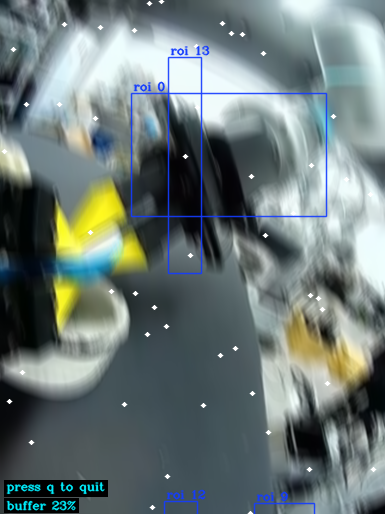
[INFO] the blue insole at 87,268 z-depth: 10.1 centimetres
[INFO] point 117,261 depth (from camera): 13.8 centimetres
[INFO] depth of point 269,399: 135.7 centimetres
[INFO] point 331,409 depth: 129.1 centimetres
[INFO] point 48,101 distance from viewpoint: 293.8 centimetres
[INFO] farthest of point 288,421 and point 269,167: Point 288,421
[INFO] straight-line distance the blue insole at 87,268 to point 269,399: 162.6 centimetres
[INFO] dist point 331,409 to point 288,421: 89.1 centimetres
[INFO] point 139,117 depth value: 418.2 centimetres
